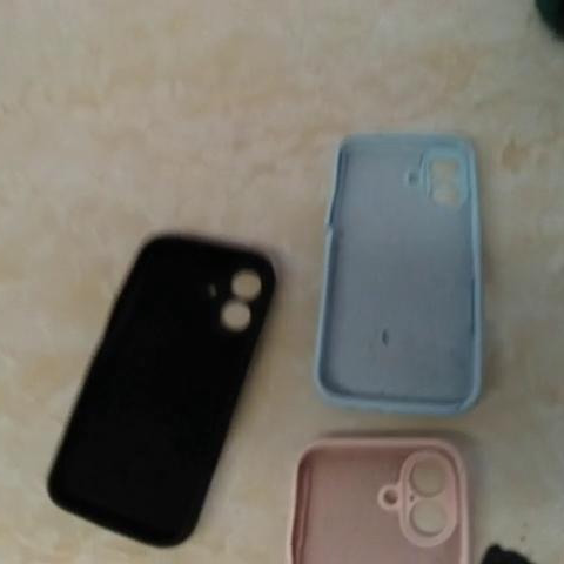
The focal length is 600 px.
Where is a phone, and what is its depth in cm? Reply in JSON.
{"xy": [141, 445], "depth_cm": 27.9}
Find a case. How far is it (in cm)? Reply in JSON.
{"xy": [400, 340], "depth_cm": 27.1}
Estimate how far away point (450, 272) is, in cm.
27.8
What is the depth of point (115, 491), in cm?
27.3
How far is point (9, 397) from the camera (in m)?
0.311
